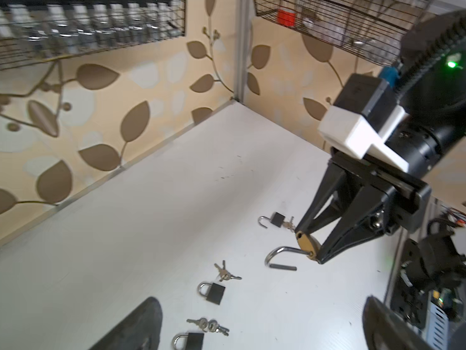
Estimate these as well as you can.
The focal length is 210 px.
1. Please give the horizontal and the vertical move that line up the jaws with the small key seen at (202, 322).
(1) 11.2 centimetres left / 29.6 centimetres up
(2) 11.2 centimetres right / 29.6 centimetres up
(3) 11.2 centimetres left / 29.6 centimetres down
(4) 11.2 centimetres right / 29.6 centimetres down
(3) 11.2 centimetres left / 29.6 centimetres down
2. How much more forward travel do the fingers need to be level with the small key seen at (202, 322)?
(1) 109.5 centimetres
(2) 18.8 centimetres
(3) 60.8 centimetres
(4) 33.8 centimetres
(2) 18.8 centimetres
